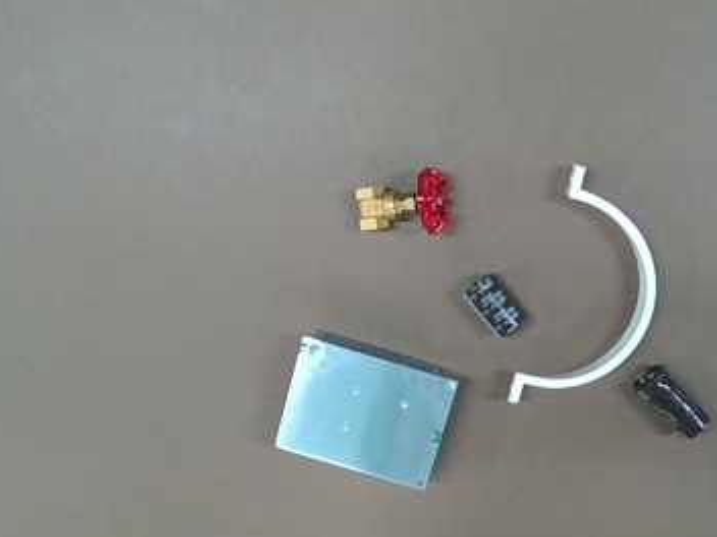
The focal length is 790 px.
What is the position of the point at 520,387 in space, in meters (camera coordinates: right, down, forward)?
(0.133, 0.098, 0.634)

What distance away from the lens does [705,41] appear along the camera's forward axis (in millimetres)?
608

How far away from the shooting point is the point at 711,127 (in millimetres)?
615

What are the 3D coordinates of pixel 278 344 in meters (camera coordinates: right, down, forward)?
(-0.068, 0.066, 0.682)

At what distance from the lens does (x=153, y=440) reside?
2.320ft

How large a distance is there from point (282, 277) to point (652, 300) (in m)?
0.305

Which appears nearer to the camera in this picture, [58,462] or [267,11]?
[267,11]

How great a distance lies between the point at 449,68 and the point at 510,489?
14.13 inches

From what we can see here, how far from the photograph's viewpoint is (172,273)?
2.253 feet

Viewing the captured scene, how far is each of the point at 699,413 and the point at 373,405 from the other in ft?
0.876

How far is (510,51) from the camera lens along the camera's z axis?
629 mm

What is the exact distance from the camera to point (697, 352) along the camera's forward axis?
0.636 m

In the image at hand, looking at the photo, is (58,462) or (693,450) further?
(58,462)

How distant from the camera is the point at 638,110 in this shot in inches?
24.45

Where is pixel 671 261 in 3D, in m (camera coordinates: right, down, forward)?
(0.256, -0.006, 0.631)

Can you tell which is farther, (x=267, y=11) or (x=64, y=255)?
(x=64, y=255)

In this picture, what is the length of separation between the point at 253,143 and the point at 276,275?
11.1 cm

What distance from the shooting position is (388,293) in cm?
66.5

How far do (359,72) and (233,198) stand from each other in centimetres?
14.7

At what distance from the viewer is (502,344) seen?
2.156 ft

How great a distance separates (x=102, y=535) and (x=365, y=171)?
409 millimetres
